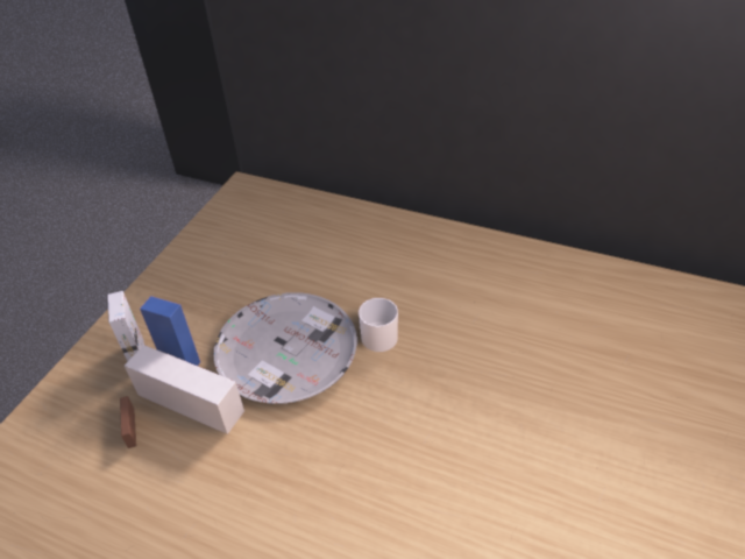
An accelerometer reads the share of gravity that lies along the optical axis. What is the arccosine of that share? Approx. 46°
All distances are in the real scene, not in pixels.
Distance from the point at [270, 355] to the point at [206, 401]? Approx. 15 centimetres
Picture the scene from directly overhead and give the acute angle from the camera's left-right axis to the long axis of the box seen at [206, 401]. Approx. 26°
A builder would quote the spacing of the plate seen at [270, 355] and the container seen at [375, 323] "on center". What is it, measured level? Approx. 15 centimetres
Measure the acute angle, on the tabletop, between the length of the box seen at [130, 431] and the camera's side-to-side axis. Approx. 73°
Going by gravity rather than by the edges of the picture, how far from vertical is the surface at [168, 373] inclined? Approx. 90°
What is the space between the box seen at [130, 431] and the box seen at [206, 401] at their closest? Approx. 2 centimetres
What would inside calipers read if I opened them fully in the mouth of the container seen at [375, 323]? Approx. 6 centimetres
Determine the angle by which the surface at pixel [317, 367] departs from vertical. Approx. 90°
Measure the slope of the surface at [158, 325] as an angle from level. Approx. 90°
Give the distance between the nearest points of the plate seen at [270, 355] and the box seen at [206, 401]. Approx. 1 centimetre
